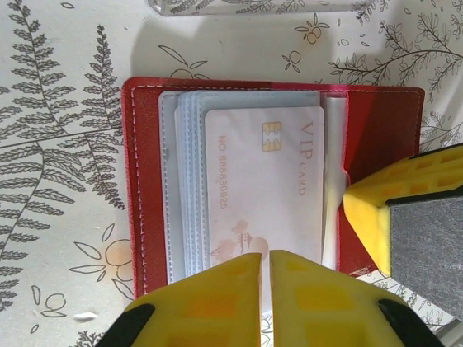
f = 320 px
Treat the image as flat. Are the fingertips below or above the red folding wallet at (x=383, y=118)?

below

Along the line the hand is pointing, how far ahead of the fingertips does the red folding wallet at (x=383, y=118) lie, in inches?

3.6 inches

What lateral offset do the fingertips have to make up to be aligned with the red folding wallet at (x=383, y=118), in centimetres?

right 6.4 centimetres

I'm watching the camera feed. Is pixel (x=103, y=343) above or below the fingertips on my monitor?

below

